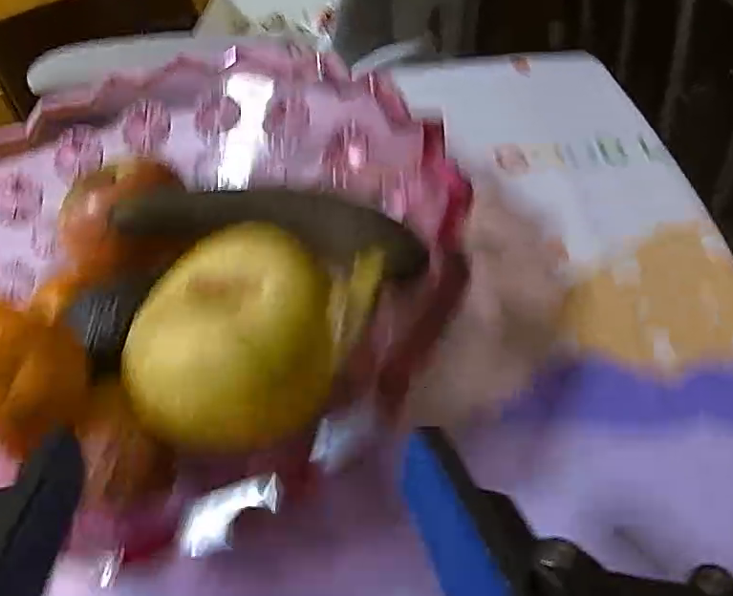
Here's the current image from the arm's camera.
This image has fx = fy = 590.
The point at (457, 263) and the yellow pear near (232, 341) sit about 7.4 cm from each other.
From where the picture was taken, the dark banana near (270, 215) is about 20.5 cm away.
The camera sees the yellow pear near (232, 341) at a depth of 15.3 cm.
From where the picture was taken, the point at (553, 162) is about 31.2 cm away.
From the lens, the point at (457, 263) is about 18.3 cm away.
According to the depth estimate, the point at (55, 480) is 8.8 cm from the camera.
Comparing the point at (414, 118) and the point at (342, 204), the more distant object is the point at (414, 118).
